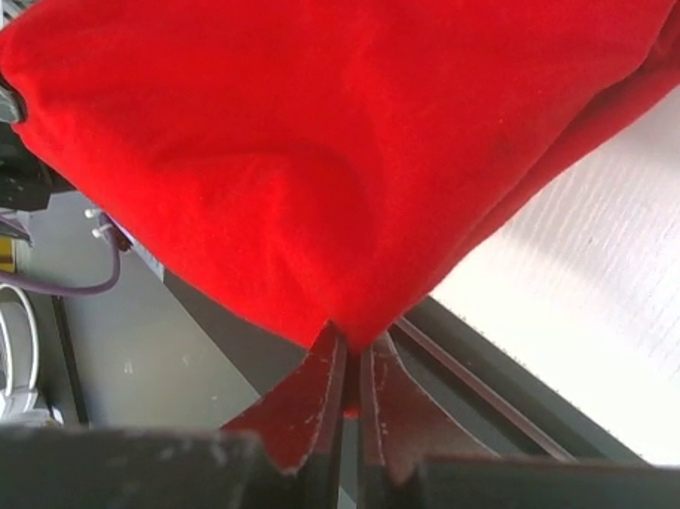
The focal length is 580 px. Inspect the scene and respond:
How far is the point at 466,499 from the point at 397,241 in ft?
0.374

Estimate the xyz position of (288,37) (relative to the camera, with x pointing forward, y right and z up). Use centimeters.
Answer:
(21.2, -1.9, 8.0)

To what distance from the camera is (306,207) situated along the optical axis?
0.158 meters

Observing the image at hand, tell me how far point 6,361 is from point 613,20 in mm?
839

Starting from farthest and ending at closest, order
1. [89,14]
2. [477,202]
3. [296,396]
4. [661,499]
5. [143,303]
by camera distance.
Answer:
[143,303]
[89,14]
[477,202]
[296,396]
[661,499]

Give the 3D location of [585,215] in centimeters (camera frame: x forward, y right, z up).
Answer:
(23.3, 10.1, 1.6)

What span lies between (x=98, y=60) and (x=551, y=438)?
258mm

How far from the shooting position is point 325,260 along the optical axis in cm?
14.7

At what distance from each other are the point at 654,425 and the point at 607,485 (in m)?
0.243

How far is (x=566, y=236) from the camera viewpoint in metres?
0.242

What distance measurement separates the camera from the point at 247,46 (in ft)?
0.701

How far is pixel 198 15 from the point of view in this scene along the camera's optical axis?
0.709 ft

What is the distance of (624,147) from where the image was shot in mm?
214

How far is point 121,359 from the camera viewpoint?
675mm

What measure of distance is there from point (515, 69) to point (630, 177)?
0.074 metres

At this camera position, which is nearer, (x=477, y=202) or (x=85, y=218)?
(x=477, y=202)

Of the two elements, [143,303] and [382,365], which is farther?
[143,303]

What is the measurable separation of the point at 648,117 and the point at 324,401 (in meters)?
0.179

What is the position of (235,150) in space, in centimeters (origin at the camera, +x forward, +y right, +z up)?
(18.8, -3.4, 3.4)

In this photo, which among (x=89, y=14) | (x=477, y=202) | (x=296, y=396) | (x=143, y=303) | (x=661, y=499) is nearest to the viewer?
(x=661, y=499)

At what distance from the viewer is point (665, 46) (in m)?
0.185

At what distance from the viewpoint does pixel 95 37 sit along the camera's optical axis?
21.4 centimetres
